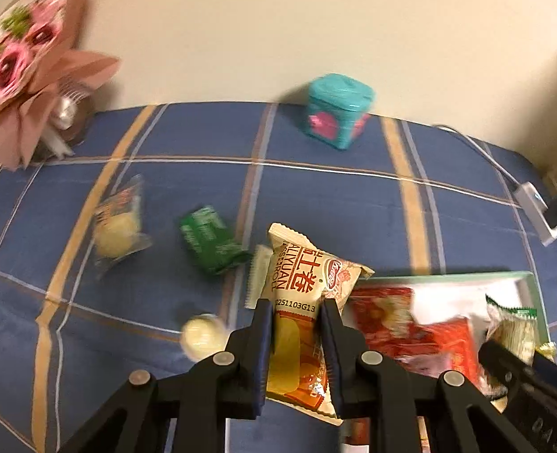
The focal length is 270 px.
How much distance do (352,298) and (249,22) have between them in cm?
40.5

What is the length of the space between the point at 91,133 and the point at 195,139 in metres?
0.234

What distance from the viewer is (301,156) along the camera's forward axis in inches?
14.54

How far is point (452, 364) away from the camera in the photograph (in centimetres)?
20.7

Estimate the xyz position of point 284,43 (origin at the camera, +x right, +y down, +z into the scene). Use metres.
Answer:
(0.006, -0.284, 0.358)

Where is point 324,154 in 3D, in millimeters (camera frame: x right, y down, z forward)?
(64, -101, 373)

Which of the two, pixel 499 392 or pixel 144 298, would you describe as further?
pixel 144 298

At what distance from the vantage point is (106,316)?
0.240m

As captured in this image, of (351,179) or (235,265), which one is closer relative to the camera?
(235,265)

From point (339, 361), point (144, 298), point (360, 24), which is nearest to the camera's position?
point (339, 361)

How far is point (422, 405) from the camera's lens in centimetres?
6.0

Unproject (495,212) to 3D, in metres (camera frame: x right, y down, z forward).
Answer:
(0.345, -0.026, 0.335)

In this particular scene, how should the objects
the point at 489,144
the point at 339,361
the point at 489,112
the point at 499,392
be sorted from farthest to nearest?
the point at 489,144
the point at 489,112
the point at 499,392
the point at 339,361

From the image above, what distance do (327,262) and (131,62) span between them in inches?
19.29

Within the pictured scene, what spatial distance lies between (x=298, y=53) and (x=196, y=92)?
0.626ft

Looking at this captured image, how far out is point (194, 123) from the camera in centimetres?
40.6

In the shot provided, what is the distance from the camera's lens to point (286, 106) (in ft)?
1.436

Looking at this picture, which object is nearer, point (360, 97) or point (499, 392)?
point (499, 392)

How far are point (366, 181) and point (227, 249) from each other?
0.204m

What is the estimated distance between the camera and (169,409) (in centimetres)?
6.4

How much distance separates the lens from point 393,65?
36.3 centimetres

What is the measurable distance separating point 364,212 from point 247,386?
0.282m

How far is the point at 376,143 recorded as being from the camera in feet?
1.300
